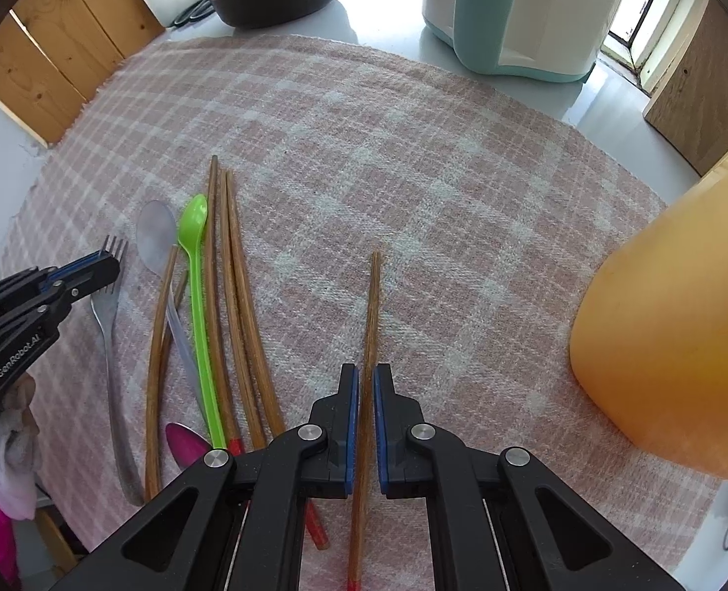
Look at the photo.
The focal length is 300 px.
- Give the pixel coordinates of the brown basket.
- The camera can't see the brown basket from here.
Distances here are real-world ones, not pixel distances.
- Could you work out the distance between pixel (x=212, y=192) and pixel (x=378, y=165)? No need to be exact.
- Close to 4 inches.
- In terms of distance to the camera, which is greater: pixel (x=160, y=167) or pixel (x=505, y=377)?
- Pixel (x=160, y=167) is deeper.
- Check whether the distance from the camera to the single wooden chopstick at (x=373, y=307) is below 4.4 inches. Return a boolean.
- False
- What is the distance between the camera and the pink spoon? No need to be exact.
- Around 5 inches.
